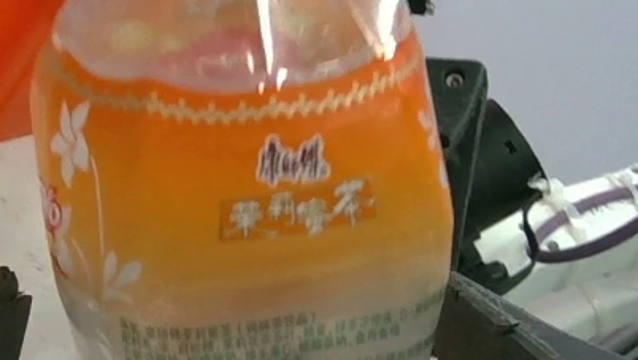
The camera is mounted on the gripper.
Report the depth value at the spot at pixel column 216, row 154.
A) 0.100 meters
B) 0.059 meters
A
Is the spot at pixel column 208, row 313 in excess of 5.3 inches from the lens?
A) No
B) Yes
A
